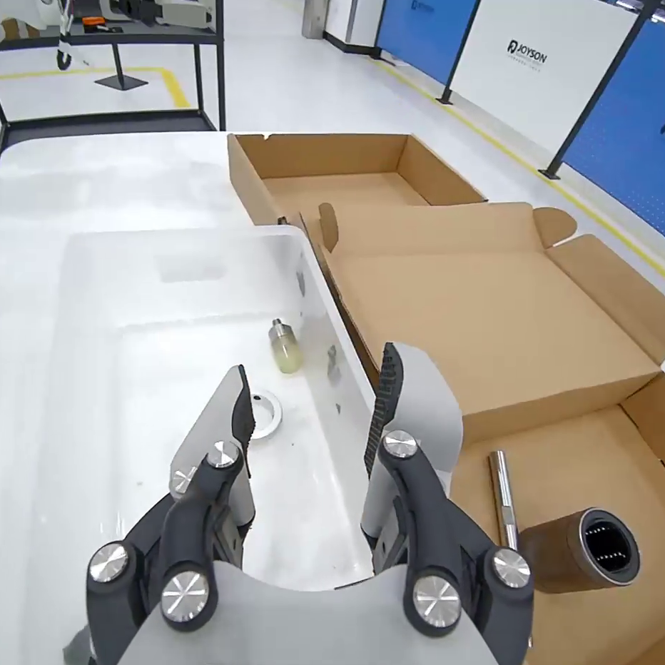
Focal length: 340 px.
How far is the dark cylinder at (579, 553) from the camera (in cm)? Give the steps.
True size ≈ 5.3 cm
Edges: (573, 513), (586, 590)
Apparent size = √((586 - 573)² + (590 - 513)²) = 78 px
Depth = focal length · true size / apparent size = 340 · 5.3 / 78 = 23.1 cm
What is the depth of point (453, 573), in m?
0.062
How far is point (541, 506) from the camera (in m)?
0.305
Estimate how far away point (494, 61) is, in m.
2.617
